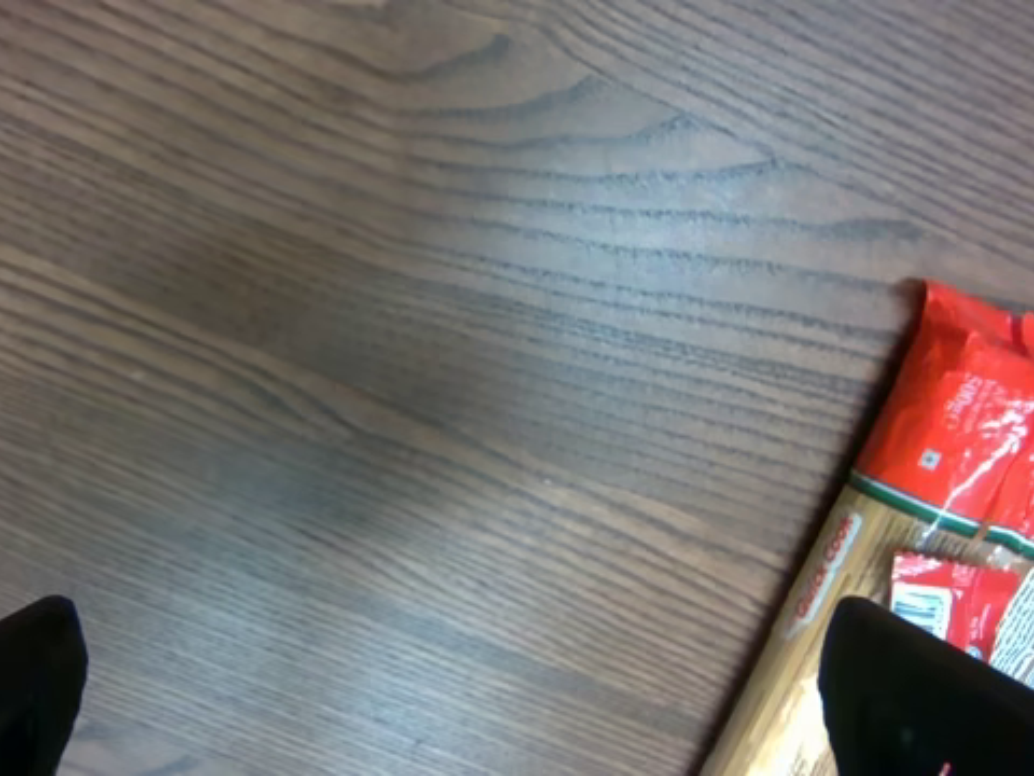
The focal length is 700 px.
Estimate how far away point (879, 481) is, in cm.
22.3
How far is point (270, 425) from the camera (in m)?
0.24
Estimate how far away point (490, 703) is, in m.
0.27
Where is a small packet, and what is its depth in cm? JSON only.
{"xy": [948, 596], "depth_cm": 21.3}
